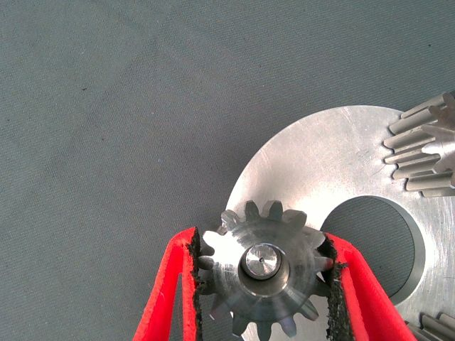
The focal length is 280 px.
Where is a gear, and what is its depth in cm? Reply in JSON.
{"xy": [266, 262], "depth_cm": 8.2}
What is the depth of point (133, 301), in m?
0.123
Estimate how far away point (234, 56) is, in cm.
13.9
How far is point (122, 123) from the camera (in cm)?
13.2
